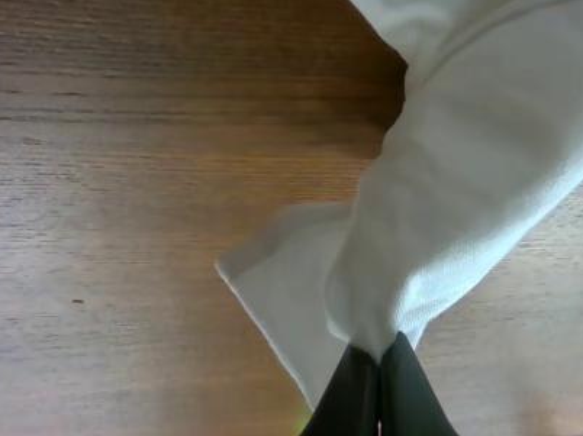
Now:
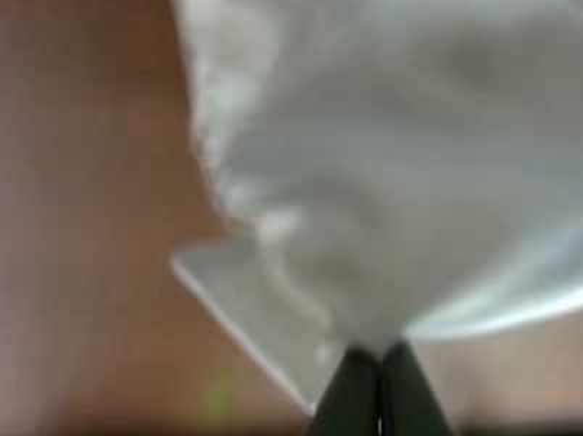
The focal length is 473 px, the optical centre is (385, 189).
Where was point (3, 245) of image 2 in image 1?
[133, 378]
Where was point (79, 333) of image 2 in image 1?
[194, 418]
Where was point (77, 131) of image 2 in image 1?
[164, 311]
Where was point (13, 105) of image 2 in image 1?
[119, 304]
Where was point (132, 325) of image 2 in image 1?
[229, 410]
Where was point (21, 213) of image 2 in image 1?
[139, 360]
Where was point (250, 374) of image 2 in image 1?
hidden
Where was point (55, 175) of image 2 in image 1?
[156, 338]
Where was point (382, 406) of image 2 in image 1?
on the gripper
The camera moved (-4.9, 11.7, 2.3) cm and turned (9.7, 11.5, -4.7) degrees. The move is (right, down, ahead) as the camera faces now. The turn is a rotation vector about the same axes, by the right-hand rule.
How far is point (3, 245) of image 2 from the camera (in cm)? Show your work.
Same point in image 1: (133, 378)
Lens distortion: too large to triangulate
Estimated depth ≈ 19.8 cm
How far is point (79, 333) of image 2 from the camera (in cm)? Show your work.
Same point in image 1: (194, 418)
Lens distortion: small
Without the rotation = (194, 418) rotated by (-9.7, -11.5, 4.7) degrees = (14, 539)
Disparity in y = 539 - 333 = 206 px
Pixels from centre = 539 - 189 = 350 px
Depth = (focal length × move down - pixels from centre × move ahead) / disparity = (473 × 11.7 - 350 × 2.3) / 206 = (5534.1 - 805) / 206 = 4729.1 / 206 = 23.0 cm
